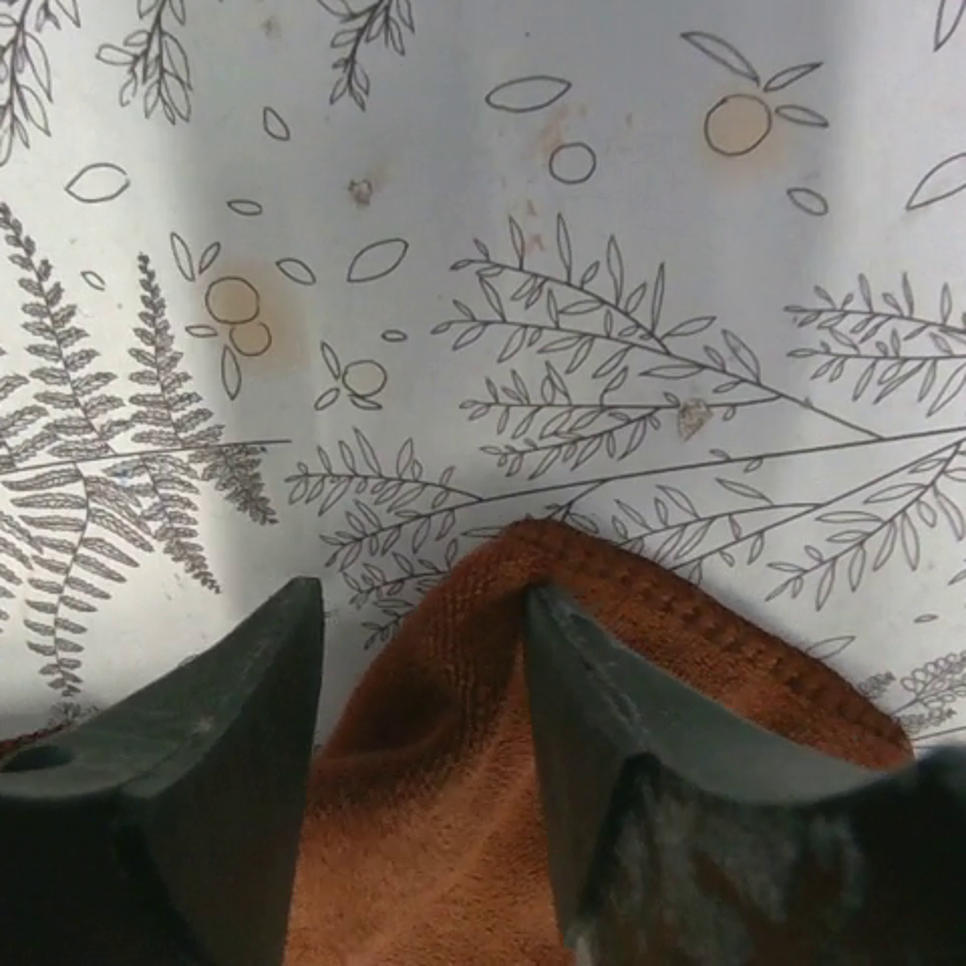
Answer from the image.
From the end effector fingertips to the rust-brown towel at column 421, row 886 it is 2.5 inches.
